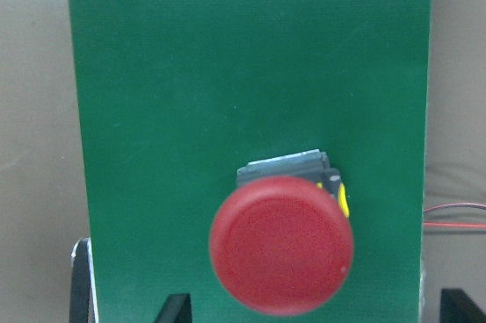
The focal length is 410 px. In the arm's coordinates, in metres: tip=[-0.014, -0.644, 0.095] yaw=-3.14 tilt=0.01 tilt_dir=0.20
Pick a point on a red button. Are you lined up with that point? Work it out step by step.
Red button: at (282, 242)
Where the gripper would land: (310, 275)
Gap right in the image: about -0.012 m
Gap up in the image: about 0.029 m
Image right, in the arm's axes = (cos(yaw), sin(yaw)) = (cos(-3.14), sin(-3.14)) = (-1.000, -0.002)
Image up, in the arm's axes = (-sin(yaw), cos(yaw)) = (0.002, -1.000)
Move = gap right * image right + gap up * image up = -0.012 * (-1.000, -0.002) + 0.029 * (0.002, -1.000) = (0.012, -0.029) m
Goal = tip + move = (-0.014, -0.644) + (0.012, -0.029) = (-0.002, -0.673) m
Distance to move = sqrt(0.012^2 + (-0.029)^2) = 0.031 m
Lined up (within 0.02 m)? 0.031 >= 0.02, so no
